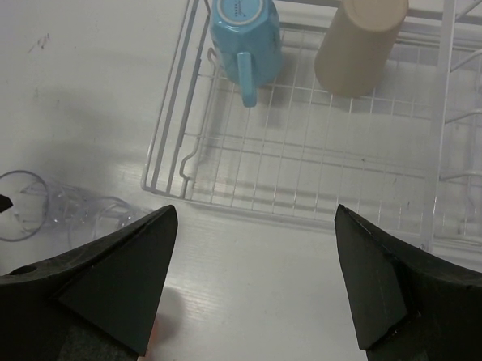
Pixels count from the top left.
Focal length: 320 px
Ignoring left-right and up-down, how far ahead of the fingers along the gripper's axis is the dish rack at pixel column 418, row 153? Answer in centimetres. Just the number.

23

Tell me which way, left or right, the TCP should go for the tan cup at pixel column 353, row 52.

right

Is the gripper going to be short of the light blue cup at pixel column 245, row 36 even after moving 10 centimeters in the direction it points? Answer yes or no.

yes

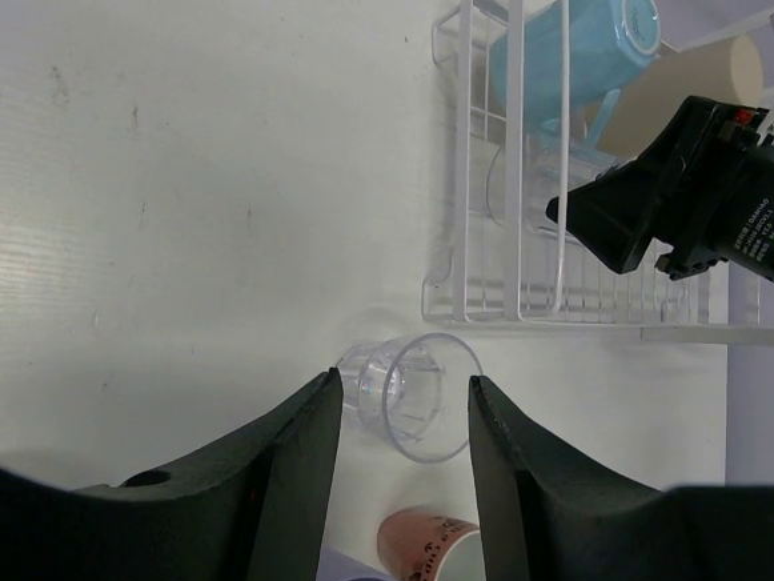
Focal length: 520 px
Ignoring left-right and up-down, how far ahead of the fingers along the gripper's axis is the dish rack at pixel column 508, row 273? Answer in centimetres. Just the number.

17

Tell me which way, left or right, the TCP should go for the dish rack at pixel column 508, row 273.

right

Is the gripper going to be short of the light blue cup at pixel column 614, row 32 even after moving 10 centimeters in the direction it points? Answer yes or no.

yes

